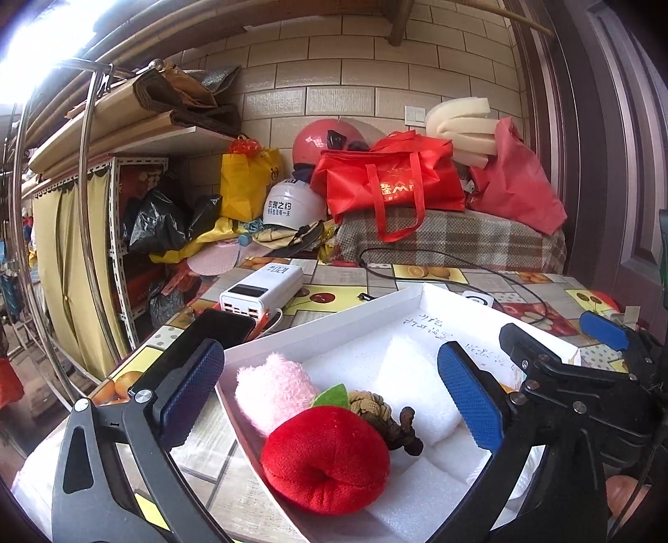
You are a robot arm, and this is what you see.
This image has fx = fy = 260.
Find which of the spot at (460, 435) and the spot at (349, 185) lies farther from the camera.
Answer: spot at (349, 185)
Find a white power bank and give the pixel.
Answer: (261, 288)
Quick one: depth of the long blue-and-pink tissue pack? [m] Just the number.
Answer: not in view
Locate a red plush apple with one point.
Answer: (327, 463)
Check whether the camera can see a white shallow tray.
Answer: yes
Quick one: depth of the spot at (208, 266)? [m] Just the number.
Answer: 0.731
